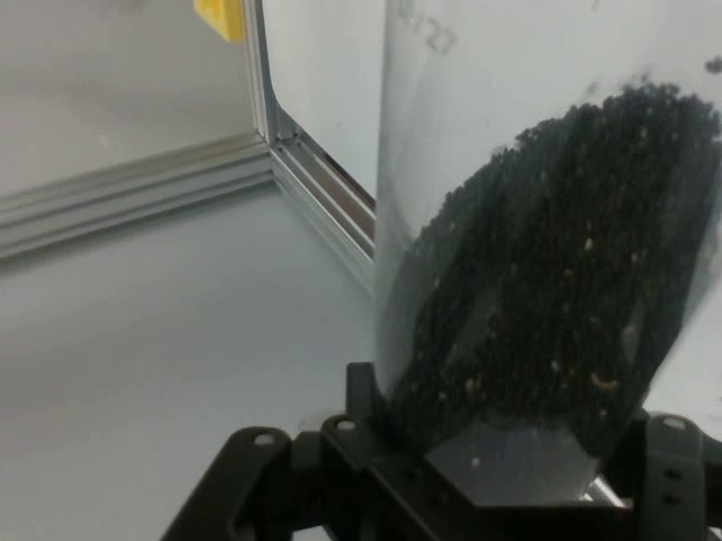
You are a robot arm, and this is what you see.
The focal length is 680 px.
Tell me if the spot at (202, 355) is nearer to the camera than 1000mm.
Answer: Yes.
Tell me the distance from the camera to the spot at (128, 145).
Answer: 1020mm.
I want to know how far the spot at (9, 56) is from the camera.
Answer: 1047mm.
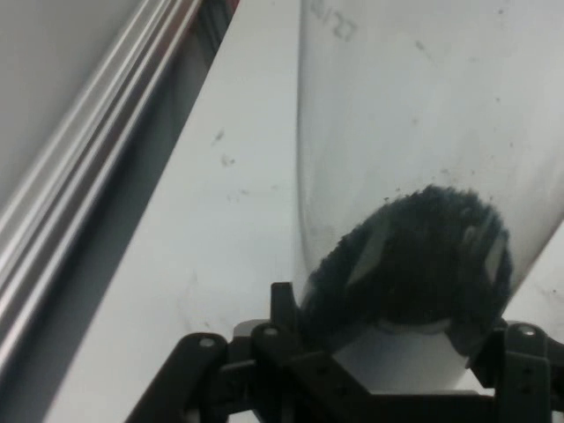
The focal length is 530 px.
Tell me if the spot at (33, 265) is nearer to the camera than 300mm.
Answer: No.
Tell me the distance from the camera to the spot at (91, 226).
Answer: 605mm.
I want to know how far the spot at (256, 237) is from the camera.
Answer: 404mm.
